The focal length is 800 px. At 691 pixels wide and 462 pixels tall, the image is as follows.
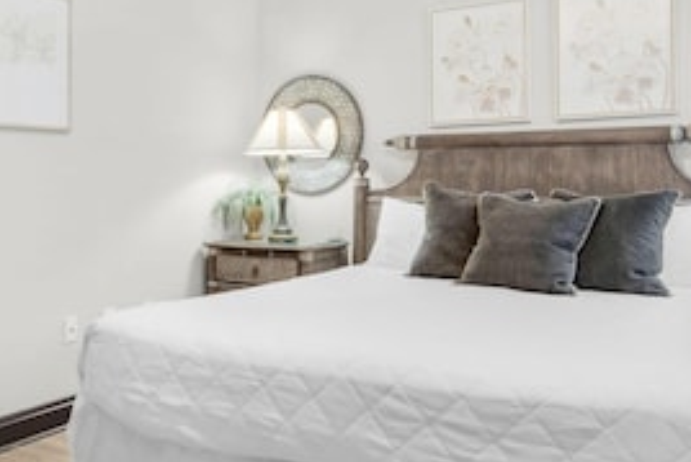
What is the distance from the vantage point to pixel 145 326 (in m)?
2.37

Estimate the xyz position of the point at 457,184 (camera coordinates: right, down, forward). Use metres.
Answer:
(0.55, -0.24, 4.10)

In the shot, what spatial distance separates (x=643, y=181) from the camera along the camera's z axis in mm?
3725

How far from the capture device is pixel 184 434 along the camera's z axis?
2248 mm

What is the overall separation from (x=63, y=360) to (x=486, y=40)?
2.57 meters

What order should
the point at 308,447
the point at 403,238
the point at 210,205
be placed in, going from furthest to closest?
the point at 210,205, the point at 403,238, the point at 308,447

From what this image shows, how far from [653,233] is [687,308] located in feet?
1.52

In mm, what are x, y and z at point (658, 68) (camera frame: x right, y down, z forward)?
(1415, -748, 3740)

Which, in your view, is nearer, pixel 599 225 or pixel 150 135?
pixel 599 225

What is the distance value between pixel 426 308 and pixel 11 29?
2.02 metres

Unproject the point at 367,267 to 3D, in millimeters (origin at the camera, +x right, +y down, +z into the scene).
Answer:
(92, 160, 3770)

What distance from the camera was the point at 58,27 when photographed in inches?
133

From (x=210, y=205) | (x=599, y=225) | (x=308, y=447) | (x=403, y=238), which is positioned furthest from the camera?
(x=210, y=205)

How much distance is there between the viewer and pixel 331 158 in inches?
179

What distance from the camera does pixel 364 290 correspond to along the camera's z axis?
3.04m

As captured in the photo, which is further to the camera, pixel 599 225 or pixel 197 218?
pixel 197 218

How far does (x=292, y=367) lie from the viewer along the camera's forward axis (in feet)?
6.82

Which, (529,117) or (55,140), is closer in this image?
(55,140)

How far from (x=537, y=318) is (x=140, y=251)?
2200mm

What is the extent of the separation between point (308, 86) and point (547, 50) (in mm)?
1358

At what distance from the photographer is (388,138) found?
4384 mm

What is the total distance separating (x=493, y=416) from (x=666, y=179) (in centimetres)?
225

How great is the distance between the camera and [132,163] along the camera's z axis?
389 cm
